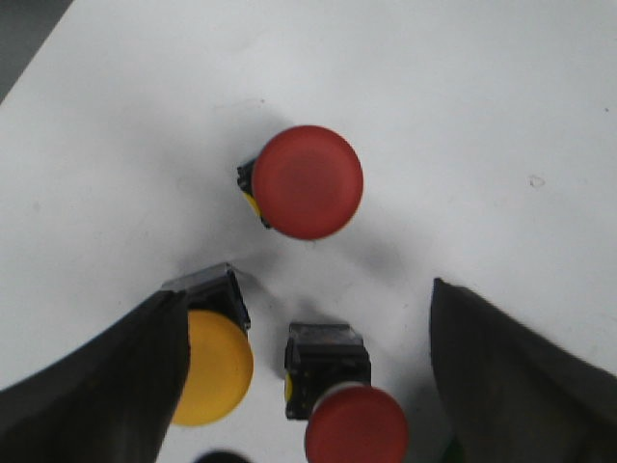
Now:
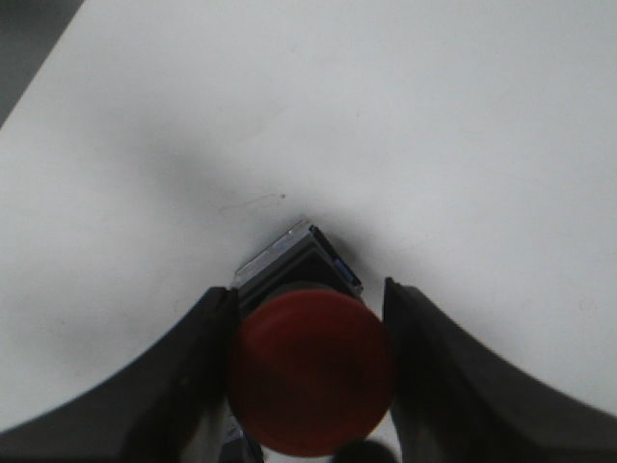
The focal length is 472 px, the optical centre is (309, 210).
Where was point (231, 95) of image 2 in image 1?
[224, 18]
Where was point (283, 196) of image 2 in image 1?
[263, 101]
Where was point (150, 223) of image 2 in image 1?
[159, 116]
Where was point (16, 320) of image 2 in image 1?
[53, 186]
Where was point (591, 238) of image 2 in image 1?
[506, 149]
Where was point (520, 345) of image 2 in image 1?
[448, 232]
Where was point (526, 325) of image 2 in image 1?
[453, 216]
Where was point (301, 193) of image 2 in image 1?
[276, 99]
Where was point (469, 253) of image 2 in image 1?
[408, 155]
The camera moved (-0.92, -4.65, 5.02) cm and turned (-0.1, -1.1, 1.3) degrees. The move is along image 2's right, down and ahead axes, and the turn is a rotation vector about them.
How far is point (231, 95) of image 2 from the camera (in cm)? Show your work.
Same point in image 1: (224, 18)
Lens distortion: small
Corrected for the turn = (224, 18) rotated by (0.1, 1.1, -1.3) degrees = (229, 20)
Disparity in y = 20 - 95 = -75 px
Pixels from centre = 20 - 210 = -190 px
Depth = (focal length * move down - pixels from centre * move ahead) / disparity = (472 * (-4.65) - (-190) * 5.02) / (-75) = (-2194.8 - (-953.8)) / (-75) = -1241 / (-75) = 16.5 cm
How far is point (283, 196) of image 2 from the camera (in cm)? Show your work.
Same point in image 1: (263, 101)
Lens distortion: small
Corrected for the turn = (263, 101) rotated by (0.1, 1.1, -1.3) degrees = (270, 101)
Disparity in y = 101 - 196 = -95 px
Pixels from centre = 101 - 210 = -109 px
Depth = (focal length * move down - pixels from centre * move ahead) / disparity = (472 * (-4.65) - (-109) * 5.02) / (-95) = (-2194.8 - (-547.18)) / (-95) = -1647.62 / (-95) = 17.3 cm
